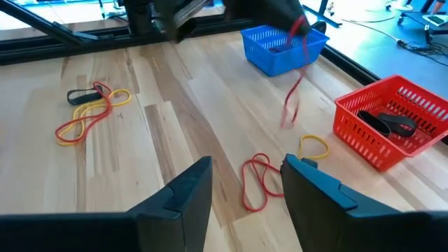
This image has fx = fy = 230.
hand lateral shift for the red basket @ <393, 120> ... right: 242 mm
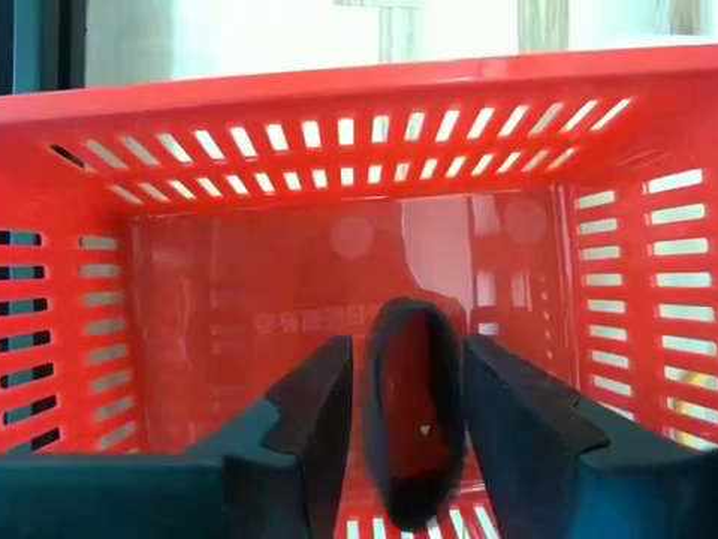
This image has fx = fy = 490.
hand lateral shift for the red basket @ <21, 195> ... left: 79 mm
